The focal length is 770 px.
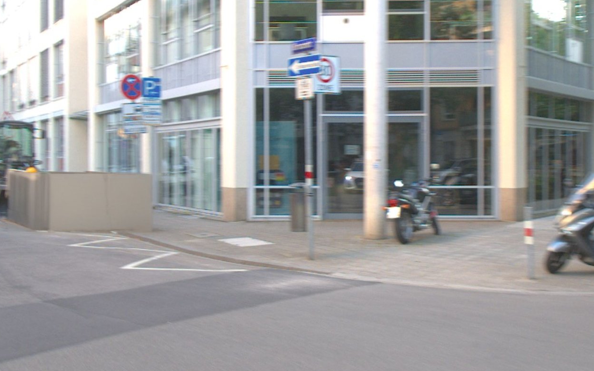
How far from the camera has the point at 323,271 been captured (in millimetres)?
11201

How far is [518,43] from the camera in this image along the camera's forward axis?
1737 cm

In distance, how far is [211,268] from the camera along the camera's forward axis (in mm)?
11584

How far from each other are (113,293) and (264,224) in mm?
8368

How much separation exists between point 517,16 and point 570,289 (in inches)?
362

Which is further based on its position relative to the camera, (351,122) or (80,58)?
(80,58)

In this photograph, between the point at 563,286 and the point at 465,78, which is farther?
the point at 465,78

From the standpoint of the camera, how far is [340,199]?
1797 cm

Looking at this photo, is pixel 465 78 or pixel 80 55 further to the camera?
pixel 80 55

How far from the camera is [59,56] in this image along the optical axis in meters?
35.4

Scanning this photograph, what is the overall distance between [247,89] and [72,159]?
677 inches

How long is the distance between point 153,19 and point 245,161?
7695mm

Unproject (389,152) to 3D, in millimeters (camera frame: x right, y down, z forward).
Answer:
(2174, -724, 17824)

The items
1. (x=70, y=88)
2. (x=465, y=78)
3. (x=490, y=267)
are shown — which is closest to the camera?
(x=490, y=267)

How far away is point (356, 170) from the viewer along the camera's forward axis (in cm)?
1791

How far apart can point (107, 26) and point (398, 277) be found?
66.9 ft

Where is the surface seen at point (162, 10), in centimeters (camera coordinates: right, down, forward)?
(-414, -515, 2371)

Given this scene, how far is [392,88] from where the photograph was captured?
17.7 meters

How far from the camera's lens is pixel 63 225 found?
16.6 m

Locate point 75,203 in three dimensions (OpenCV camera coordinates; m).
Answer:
(-4.75, 0.35, 16.70)

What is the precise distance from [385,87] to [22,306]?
1099 centimetres

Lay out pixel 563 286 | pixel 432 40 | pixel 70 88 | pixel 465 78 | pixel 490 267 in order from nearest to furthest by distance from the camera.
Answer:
pixel 563 286 → pixel 490 267 → pixel 465 78 → pixel 432 40 → pixel 70 88

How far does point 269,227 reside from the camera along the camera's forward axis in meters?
17.1
